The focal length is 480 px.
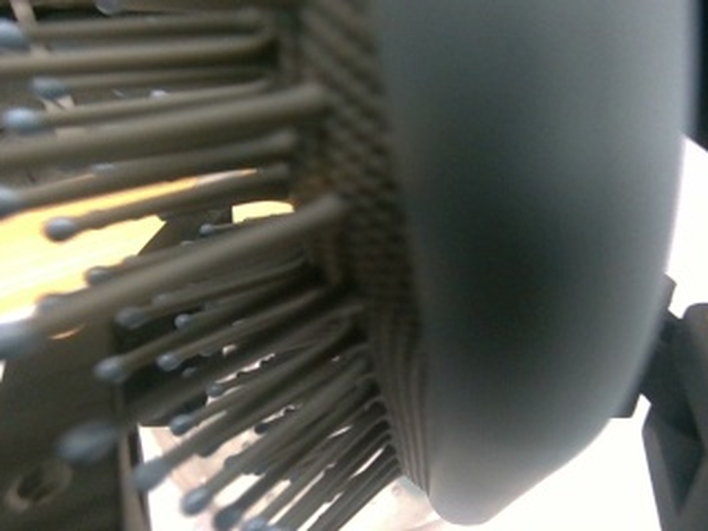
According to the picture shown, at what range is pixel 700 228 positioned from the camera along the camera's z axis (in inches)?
13.20

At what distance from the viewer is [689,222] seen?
33.8 centimetres

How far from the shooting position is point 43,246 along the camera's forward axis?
0.884ft

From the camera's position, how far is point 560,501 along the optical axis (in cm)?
21.2

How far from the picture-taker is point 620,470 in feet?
0.737

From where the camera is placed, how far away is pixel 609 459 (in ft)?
0.745

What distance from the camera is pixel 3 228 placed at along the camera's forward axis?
27.3cm

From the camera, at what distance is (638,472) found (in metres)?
0.225

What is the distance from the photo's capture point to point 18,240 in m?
0.270
